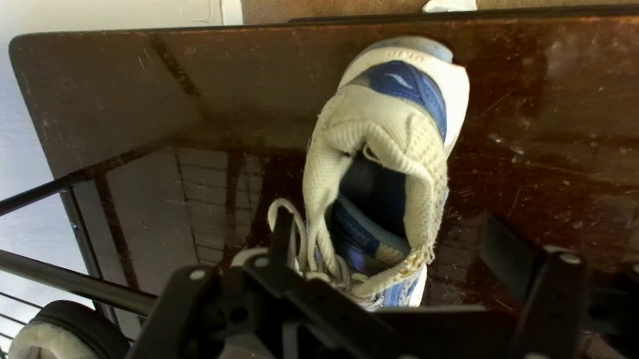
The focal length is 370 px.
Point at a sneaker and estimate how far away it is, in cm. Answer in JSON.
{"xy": [393, 112], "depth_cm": 16.7}
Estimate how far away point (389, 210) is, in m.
0.233
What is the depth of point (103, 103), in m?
0.389
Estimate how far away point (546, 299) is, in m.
0.090
